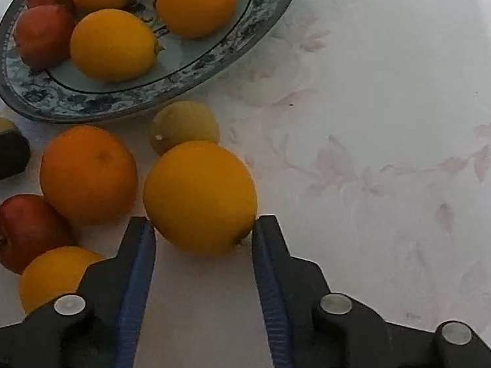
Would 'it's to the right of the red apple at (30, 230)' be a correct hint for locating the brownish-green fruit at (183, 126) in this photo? Yes.
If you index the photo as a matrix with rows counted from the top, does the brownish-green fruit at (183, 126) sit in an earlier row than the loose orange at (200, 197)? Yes.
